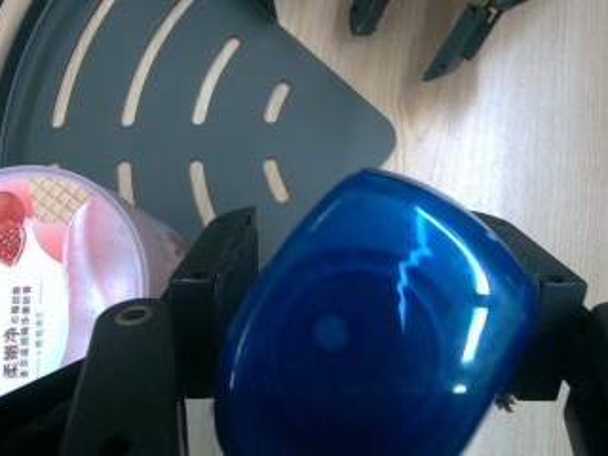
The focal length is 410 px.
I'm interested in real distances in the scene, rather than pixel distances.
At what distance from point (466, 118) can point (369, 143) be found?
5.6 cm

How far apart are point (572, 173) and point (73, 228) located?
0.239 m

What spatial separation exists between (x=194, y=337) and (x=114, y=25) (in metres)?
0.238

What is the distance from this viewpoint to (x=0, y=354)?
14.5 centimetres

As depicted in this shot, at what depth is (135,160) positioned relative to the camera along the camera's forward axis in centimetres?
23.0

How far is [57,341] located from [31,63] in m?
0.181

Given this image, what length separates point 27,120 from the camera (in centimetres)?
23.7

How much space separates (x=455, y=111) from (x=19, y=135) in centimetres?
24.3

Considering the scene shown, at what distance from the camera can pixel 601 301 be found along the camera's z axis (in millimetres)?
204

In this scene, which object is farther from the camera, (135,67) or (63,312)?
(135,67)

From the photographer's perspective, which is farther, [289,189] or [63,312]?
[289,189]

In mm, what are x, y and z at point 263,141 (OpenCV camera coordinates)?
(-22, -48, 228)

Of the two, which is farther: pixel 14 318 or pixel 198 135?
pixel 198 135

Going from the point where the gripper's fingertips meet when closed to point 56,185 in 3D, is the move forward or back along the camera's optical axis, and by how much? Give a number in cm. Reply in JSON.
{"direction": "forward", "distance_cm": 4.3}

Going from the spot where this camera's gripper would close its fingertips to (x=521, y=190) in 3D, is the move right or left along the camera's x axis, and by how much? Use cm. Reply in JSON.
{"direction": "right", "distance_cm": 10.3}

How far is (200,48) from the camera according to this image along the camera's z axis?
0.789 ft

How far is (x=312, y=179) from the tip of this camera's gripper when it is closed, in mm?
115

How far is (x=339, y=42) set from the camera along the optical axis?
0.776ft

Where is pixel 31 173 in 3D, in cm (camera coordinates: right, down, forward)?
(-10.2, -2.0, 15.7)

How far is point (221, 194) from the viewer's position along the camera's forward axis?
0.224m

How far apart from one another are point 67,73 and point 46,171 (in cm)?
11.7

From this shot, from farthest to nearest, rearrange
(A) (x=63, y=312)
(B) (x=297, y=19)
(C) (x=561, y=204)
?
1. (B) (x=297, y=19)
2. (C) (x=561, y=204)
3. (A) (x=63, y=312)

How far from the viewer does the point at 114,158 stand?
231 mm

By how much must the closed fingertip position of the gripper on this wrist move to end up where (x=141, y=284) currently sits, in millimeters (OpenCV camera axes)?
(-71, 12, 34)

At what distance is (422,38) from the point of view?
23.4cm

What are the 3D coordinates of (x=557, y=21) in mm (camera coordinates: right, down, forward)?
(147, -119, 231)

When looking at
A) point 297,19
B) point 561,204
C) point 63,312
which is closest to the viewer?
point 63,312
